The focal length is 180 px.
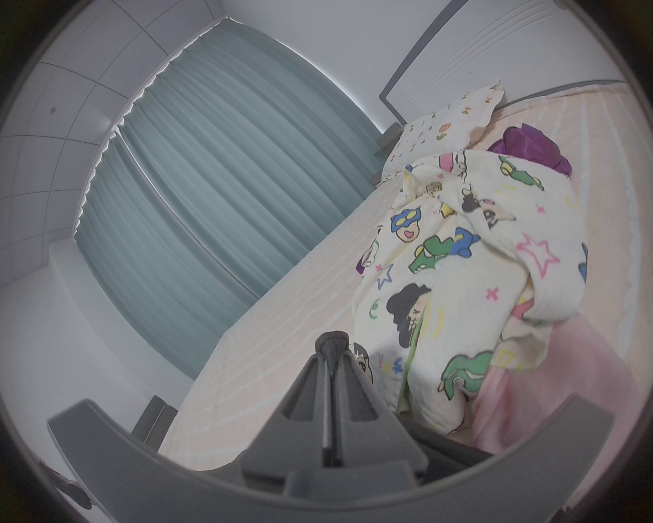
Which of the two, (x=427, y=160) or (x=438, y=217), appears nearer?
(x=438, y=217)

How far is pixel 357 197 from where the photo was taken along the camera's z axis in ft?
4.45

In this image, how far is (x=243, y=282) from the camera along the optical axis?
142.0 centimetres

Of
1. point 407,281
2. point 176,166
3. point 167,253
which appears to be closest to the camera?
point 407,281

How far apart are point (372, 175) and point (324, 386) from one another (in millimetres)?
1522

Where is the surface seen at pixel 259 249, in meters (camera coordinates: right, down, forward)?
(-0.542, -0.101, 1.370)

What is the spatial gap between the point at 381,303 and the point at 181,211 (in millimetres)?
1712

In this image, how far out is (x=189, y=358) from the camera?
158.1 cm

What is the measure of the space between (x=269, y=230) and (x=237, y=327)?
2.471ft

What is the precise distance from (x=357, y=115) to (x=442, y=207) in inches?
60.83

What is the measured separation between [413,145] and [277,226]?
1.07 m

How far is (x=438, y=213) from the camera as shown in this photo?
0.15 m

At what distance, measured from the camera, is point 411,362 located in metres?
0.09

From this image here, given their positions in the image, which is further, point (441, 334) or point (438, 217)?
point (438, 217)

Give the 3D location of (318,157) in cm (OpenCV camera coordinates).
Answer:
(-5.9, -80.9, 123.8)

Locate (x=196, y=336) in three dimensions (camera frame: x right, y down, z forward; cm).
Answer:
(-138.1, 79.0, 151.5)

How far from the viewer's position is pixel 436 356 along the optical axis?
0.08 metres

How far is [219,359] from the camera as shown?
0.70 m

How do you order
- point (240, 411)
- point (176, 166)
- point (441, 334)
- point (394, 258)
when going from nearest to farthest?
1. point (441, 334)
2. point (394, 258)
3. point (240, 411)
4. point (176, 166)

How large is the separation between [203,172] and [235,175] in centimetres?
28.6

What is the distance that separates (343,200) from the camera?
4.420ft

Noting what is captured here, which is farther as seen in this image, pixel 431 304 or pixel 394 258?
pixel 394 258

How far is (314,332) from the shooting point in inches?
12.61
